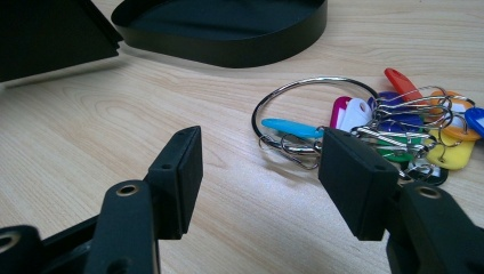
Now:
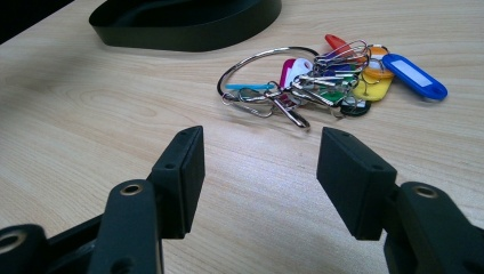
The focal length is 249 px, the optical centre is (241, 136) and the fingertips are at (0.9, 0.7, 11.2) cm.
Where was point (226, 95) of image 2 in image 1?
[264, 137]
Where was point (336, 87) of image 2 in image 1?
[405, 148]
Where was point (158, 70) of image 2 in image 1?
[182, 84]
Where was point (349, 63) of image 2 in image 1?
[419, 112]
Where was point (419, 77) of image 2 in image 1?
out of view
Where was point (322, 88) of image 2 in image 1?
[386, 145]
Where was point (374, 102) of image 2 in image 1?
[453, 170]
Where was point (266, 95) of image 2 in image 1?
[316, 147]
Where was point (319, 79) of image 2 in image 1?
[382, 134]
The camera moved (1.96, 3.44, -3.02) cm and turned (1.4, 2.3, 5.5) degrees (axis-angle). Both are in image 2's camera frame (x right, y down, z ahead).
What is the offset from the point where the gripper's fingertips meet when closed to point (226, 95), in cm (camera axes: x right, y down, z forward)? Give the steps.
In image 1: (264, 137)
Lens distortion: small
Without the rotation = (264, 137) rotated by (-1.4, -2.3, -5.5) degrees = (254, 141)
Parallax in y = 141 - 95 = 46 px
Pixels from centre = 141 - 136 = 5 px
Depth = (focal length * move down - pixels from centre * move ahead) / parallax = (249 * 3.44 - 5 * (-3.02)) / 46 = (856.56 - (-15.1)) / 46 = 871.66 / 46 = 18.9 cm
Right of the camera = (x - centre x) * depth / focal length = (226 - 241) * 18.9 / 249 = -1.1 cm
Down from the camera = (y - centre y) * depth / focal length = (95 - 136) * 18.9 / 249 = -3.1 cm
Offset = (right, down, depth) - fingertips = (-1.1, -3.1, 18.9) - (0.9, 0.7, 11.2) = (-2.0, -3.8, 7.7) cm
Between the fingers? no
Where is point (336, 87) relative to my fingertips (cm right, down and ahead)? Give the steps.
In image 1: (405, 148)
Lens distortion: small
Without the rotation = (405, 148) rotated by (-1.4, -2.3, -5.5) degrees = (392, 139)
Parallax in x = 392 - 336 = 56 px
Pixels from centre = 392 - 241 = 151 px
Depth = (focal length * move right - pixels from centre * move ahead) / parallax = (249 * 1.96 - 151 * (-3.02)) / 56 = (488.04 - (-456.02)) / 56 = 944.06 / 56 = 16.9 cm
Right of the camera = (x - centre x) * depth / focal length = (336 - 241) * 16.9 / 249 = 6.4 cm
Down from the camera = (y - centre y) * depth / focal length = (87 - 136) * 16.9 / 249 = -3.3 cm
Offset = (right, down, depth) - fingertips = (6.4, -3.3, 16.9) - (0.9, 0.7, 11.2) = (5.5, -4.0, 5.7) cm
Between the fingers? no
